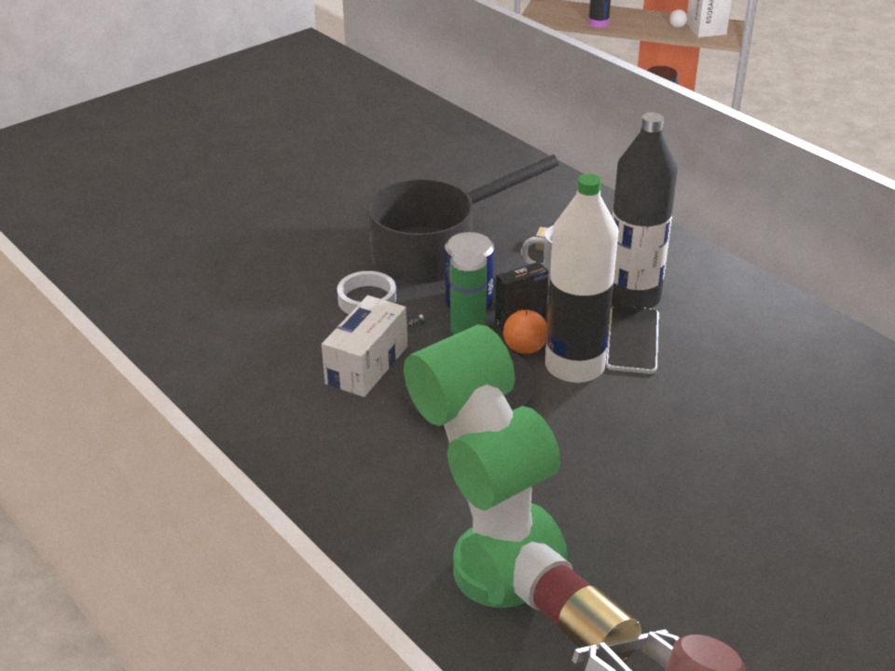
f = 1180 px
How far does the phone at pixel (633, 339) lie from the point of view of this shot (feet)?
5.8 ft

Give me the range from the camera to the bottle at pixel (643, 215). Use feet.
5.7 ft

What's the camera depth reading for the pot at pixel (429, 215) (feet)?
6.6 ft

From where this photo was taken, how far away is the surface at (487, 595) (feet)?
4.5 ft

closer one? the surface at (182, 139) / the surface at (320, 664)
the surface at (320, 664)

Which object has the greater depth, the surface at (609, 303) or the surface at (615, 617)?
the surface at (609, 303)

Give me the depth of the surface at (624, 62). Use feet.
7.0 ft

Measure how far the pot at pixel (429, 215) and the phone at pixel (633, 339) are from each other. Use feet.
1.5 ft

